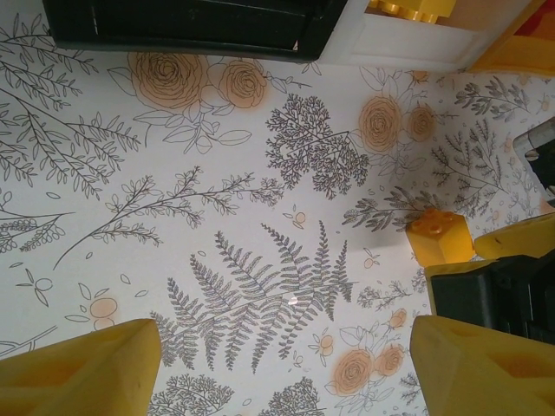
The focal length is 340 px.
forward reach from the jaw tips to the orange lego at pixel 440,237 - 14.3 cm
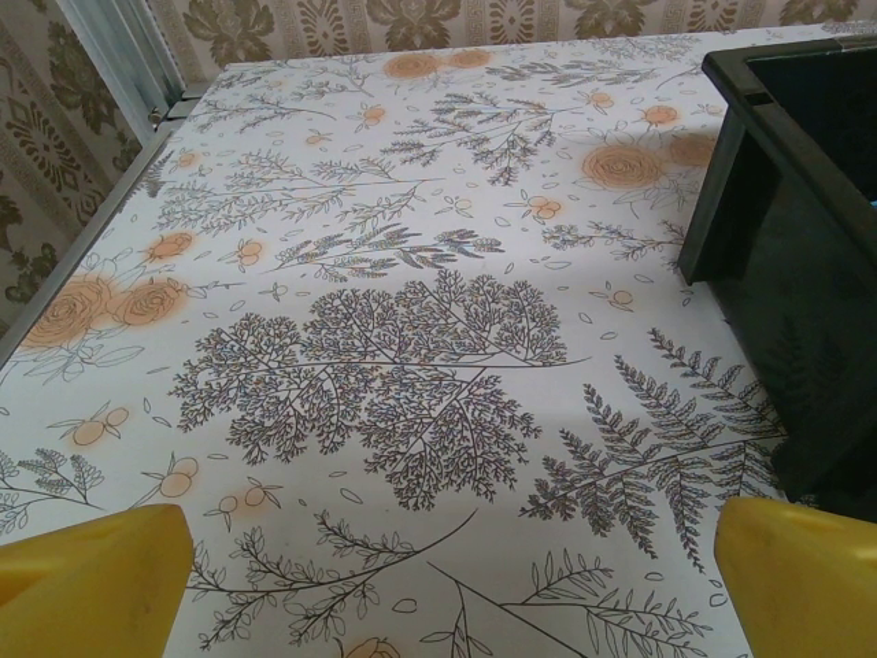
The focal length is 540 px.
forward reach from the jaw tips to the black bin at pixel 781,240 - 8.9 cm
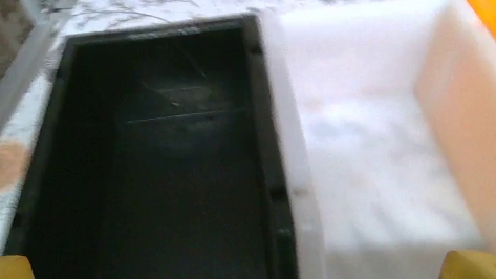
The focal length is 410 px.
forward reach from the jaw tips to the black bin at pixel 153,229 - 12.6 cm
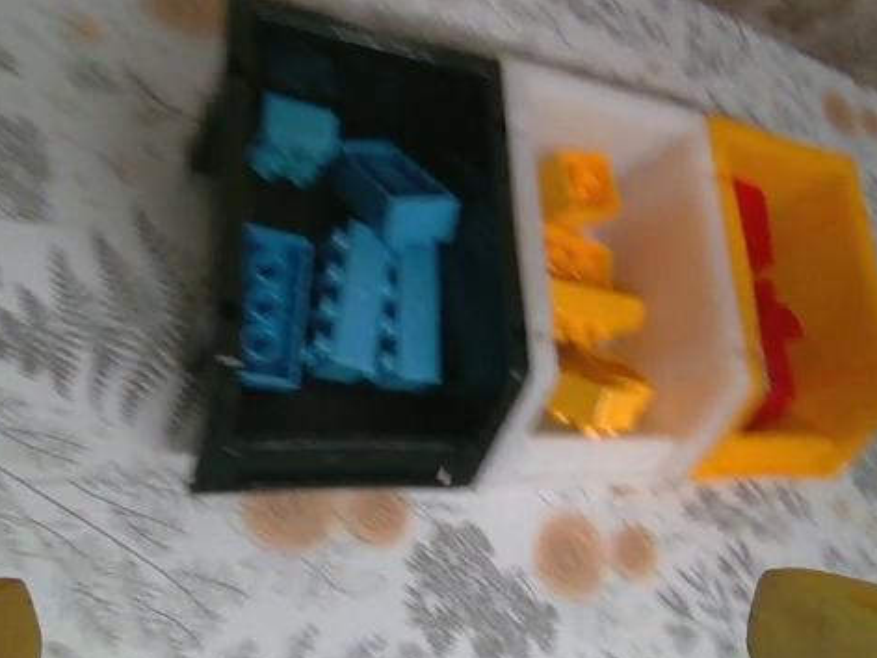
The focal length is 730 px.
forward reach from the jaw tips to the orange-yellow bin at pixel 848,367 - 28.5 cm
